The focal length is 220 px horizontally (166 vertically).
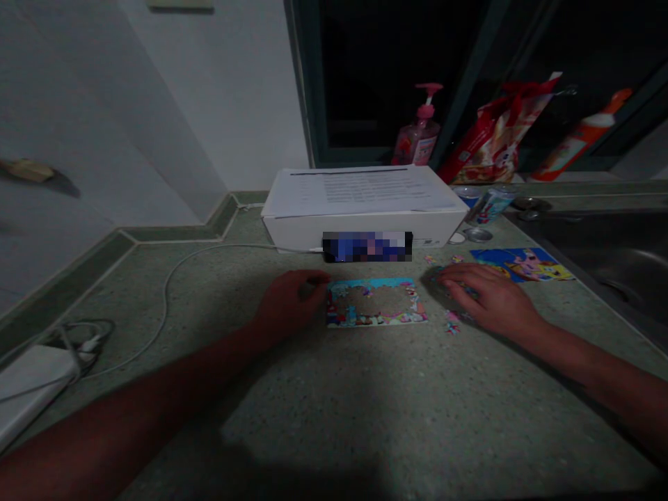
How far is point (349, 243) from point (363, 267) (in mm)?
69

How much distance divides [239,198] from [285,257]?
0.946 feet

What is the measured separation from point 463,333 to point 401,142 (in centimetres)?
51.9

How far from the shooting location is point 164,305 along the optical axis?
0.37 meters

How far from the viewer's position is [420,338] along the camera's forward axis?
302mm

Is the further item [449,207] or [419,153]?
[419,153]

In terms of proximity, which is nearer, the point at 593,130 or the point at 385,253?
the point at 385,253

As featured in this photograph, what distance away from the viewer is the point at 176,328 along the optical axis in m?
0.34

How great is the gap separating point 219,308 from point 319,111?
0.60 meters

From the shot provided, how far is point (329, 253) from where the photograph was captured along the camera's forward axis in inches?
15.71

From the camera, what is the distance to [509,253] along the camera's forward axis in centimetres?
42.0

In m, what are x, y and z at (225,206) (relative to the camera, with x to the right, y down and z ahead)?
(-0.257, -0.140, 0.525)

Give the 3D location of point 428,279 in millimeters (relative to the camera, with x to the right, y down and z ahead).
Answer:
(171, 68, 380)

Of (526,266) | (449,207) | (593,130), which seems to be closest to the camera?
(449,207)

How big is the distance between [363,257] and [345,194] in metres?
0.16

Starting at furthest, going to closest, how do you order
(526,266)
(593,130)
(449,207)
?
1. (593,130)
2. (526,266)
3. (449,207)

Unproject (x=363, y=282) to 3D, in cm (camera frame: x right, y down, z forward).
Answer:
(5.3, 7.5, 38.1)

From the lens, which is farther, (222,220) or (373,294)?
(222,220)

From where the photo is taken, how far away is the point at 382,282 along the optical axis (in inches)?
14.99

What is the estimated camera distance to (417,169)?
46.9 centimetres

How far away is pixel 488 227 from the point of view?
0.48 metres

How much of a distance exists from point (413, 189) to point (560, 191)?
517 millimetres

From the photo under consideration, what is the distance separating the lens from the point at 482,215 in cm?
46.2
